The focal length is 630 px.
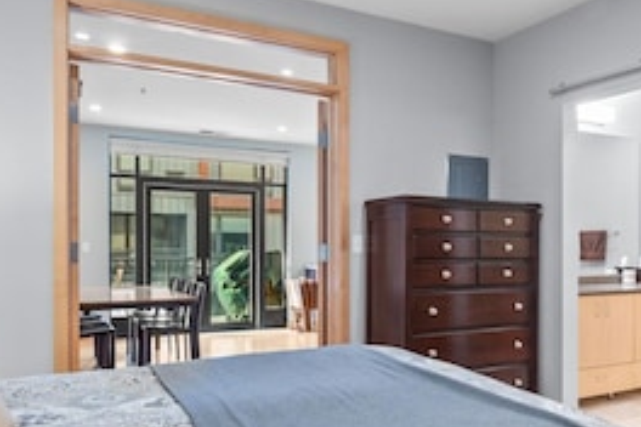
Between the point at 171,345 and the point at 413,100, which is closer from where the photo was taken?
the point at 413,100

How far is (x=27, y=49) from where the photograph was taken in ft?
11.0

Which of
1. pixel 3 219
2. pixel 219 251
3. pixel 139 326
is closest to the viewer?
pixel 3 219

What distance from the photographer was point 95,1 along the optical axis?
11.4ft

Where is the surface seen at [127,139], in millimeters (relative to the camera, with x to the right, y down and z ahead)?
(-2294, -874, 8162)

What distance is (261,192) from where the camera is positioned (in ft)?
29.0

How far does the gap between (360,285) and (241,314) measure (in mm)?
4952

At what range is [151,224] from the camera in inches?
326

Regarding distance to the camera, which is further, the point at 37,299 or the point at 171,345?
the point at 171,345

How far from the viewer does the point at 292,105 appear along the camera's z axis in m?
6.66

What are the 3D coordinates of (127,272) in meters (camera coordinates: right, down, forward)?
(-2.33, 0.77, 8.17)

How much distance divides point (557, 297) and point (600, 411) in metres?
0.95

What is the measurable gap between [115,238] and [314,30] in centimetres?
500

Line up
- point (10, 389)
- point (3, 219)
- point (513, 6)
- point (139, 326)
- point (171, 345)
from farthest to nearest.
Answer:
1. point (171, 345)
2. point (139, 326)
3. point (513, 6)
4. point (3, 219)
5. point (10, 389)

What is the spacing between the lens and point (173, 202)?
8.42 meters

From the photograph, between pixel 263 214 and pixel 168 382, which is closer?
pixel 168 382

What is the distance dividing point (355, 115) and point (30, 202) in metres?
1.92

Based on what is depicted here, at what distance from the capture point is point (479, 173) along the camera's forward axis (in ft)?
14.9

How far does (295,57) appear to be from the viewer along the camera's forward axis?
4264 millimetres

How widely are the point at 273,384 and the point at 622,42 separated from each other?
290 cm

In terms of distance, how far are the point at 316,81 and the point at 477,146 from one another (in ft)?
4.24

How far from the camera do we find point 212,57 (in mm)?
4190

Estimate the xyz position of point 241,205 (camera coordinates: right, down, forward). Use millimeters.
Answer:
(-1000, -85, 8741)
